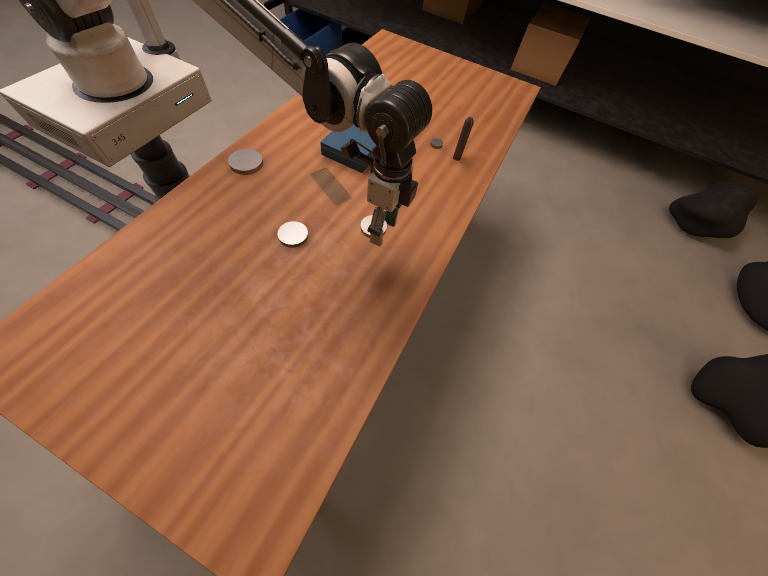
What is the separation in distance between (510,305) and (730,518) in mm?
1172

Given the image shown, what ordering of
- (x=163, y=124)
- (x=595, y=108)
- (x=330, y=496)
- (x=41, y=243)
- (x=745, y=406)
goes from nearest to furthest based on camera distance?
1. (x=163, y=124)
2. (x=330, y=496)
3. (x=745, y=406)
4. (x=41, y=243)
5. (x=595, y=108)

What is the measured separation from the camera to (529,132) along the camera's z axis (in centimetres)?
244.3

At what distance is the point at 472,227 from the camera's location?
1909 millimetres

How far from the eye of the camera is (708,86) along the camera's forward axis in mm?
2398

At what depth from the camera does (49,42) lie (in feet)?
2.462

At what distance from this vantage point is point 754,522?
4.190ft

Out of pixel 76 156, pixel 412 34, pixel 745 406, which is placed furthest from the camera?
pixel 412 34

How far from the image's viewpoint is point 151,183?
112.2 centimetres

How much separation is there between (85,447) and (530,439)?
1.438 meters

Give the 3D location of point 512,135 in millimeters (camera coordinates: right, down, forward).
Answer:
(439, -521, 1088)

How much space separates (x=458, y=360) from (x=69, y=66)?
1.584m

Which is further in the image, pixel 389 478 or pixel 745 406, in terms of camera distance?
pixel 745 406

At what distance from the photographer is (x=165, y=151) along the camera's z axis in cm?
107.5

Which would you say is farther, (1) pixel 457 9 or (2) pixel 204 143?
(1) pixel 457 9

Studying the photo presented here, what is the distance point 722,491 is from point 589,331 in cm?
78.0

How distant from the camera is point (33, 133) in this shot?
1.887 metres

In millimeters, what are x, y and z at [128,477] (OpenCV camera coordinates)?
(-420, 311, 523)

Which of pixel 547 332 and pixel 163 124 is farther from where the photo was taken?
pixel 547 332

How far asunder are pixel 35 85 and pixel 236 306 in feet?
2.737

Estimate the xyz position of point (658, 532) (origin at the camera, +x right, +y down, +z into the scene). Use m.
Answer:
(1.060, 0.944, 1.229)

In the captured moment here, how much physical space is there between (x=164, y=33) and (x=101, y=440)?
3.430 metres

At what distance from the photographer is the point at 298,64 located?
1.450ft
